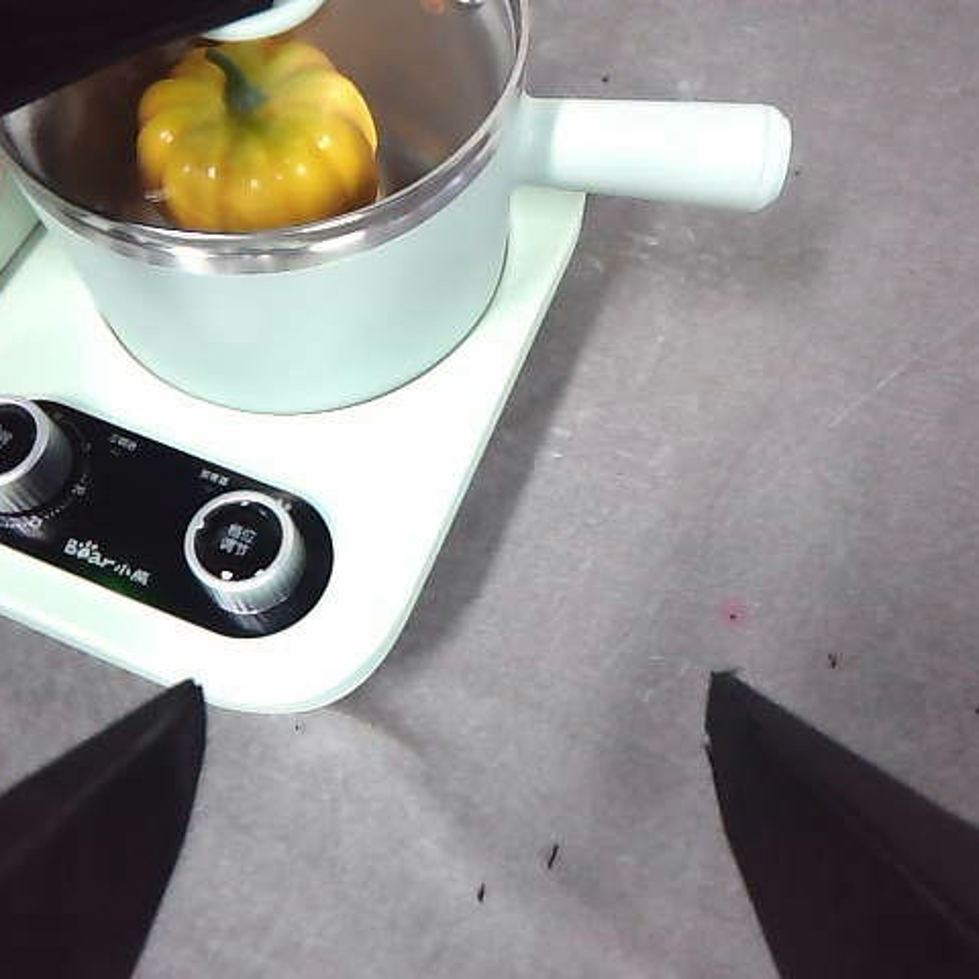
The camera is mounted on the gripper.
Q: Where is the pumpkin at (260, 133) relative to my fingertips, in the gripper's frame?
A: 0.063 meters to the left, 0.070 meters up, 0.219 meters forward.
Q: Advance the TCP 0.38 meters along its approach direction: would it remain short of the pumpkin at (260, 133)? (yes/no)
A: No.
